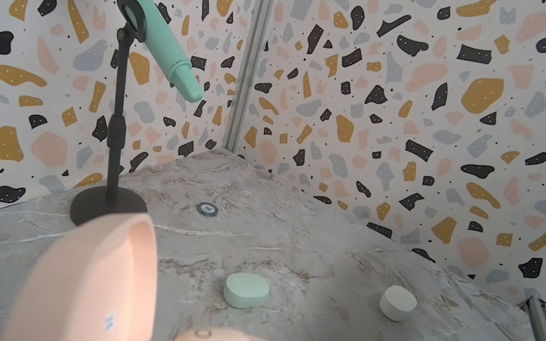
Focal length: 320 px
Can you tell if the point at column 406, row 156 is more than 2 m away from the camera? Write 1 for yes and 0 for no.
0
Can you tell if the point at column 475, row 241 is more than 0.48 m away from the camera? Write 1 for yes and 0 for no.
1
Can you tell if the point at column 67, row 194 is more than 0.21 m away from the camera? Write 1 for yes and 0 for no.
1
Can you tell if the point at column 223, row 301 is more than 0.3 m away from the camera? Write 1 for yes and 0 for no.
1
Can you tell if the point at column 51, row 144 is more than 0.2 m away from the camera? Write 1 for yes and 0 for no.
1
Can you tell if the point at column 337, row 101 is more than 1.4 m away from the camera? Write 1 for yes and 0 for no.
0
